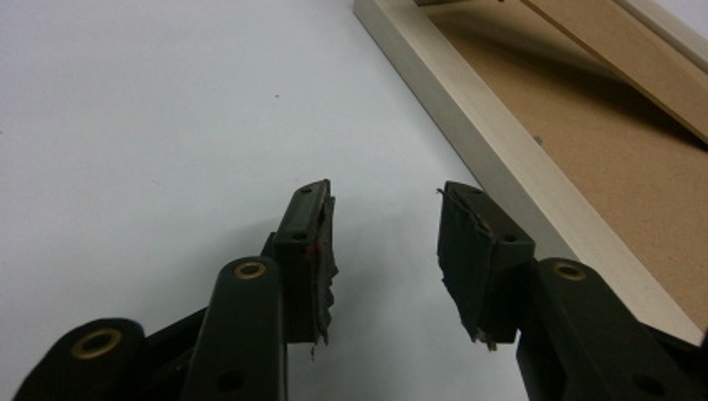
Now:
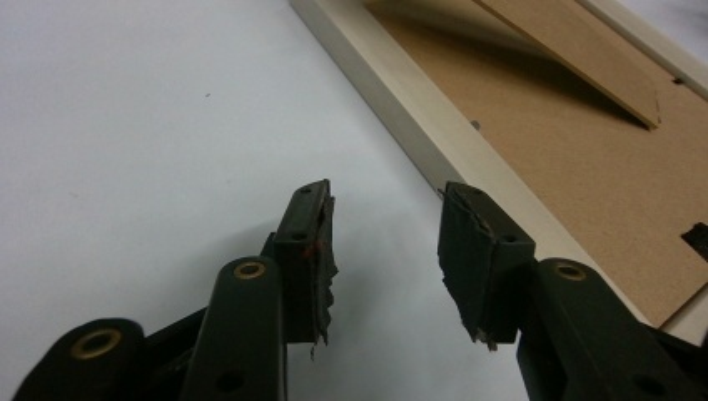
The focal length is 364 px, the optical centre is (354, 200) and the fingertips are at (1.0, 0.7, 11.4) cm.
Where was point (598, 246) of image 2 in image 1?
[663, 270]
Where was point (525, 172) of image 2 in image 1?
[587, 190]
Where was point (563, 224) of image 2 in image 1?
[627, 246]
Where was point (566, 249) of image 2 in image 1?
[628, 271]
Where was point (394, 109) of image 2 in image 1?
[457, 120]
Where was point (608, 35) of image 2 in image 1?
[674, 57]
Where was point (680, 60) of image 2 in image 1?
out of view
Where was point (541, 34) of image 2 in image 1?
[610, 53]
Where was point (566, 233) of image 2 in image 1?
[632, 255]
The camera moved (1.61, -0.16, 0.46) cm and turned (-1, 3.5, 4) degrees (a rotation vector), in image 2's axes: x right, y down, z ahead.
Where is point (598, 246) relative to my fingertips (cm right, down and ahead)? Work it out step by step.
Match in image 1: (663, 270)
Lens distortion: small
Corrected for the turn = (663, 270) rotated by (1, -3.5, -4) degrees = (629, 240)
Parallax in x = 629 - 598 = 31 px
Pixels from centre = 629 - 354 = 275 px
Depth = (focal length * move right - pixels from centre * move ahead) / parallax = (364 * 1.61 - 275 * 0.46) / 31 = (586.04 - 126.5) / 31 = 459.54 / 31 = 14.8 cm
Right of the camera: about 10.1 cm
Down from the camera: about 1.9 cm
From the fingertips = (right, down, depth) - fingertips = (10.1, 1.9, 14.8) - (1.0, 0.7, 11.4) = (9.1, 1.2, 3.4) cm
Would closing now pinch that exact spot? no
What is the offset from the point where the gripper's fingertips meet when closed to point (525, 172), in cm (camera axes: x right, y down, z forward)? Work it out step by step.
Match in image 1: (587, 190)
Lens distortion: small
Corrected for the turn = (587, 190) rotated by (1, -3.5, -4) degrees = (556, 169)
Parallax in x = 556 - 525 = 31 px
Pixels from centre = 556 - 354 = 202 px
Depth = (focal length * move right - pixels from centre * move ahead) / parallax = (364 * 1.61 - 202 * 0.46) / 31 = (586.04 - 92.92) / 31 = 493.12 / 31 = 15.9 cm
Right of the camera = (x - centre x) * depth / focal length = (525 - 354) * 15.9 / 364 = 7.5 cm
Down from the camera = (y - centre y) * depth / focal length = (172 - 200) * 15.9 / 364 = -1.2 cm
From the fingertips = (right, down, depth) - fingertips = (7.5, -1.2, 15.9) - (1.0, 0.7, 11.4) = (6.5, -1.9, 4.5) cm
Would closing now pinch that exact spot? no
